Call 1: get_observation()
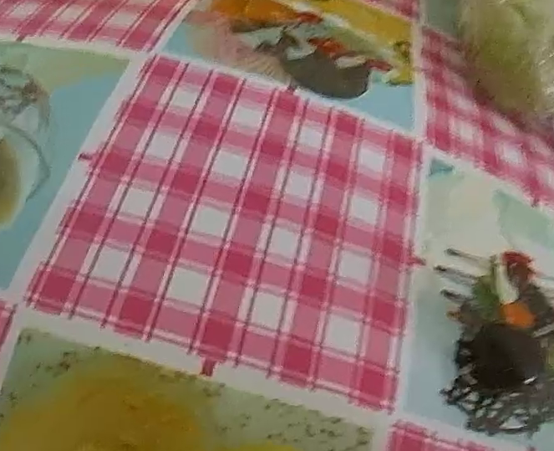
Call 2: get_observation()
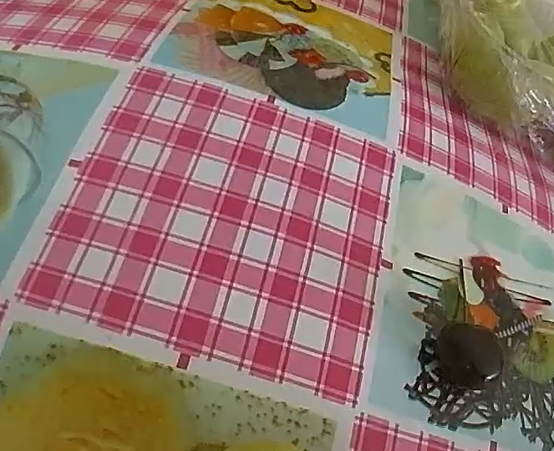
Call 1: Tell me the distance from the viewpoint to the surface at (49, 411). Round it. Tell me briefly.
13 centimetres.
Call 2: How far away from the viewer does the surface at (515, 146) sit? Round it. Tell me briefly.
Roughly 28 centimetres.
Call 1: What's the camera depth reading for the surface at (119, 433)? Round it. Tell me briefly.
13 centimetres.
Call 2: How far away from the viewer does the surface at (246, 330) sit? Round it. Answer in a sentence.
It's roughly 17 centimetres from the lens.
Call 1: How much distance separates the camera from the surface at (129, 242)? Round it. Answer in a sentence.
The camera is 16 centimetres from the surface at (129, 242).
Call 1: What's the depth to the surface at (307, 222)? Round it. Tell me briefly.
Maybe 18 centimetres.
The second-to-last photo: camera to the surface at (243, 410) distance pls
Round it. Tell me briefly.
About 14 centimetres from the camera.
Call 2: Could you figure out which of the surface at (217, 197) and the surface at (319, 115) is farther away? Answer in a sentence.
I think the surface at (319, 115).
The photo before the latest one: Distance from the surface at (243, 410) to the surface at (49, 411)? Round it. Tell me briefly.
About 6 centimetres apart.
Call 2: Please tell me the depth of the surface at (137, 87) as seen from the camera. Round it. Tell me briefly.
About 22 centimetres.
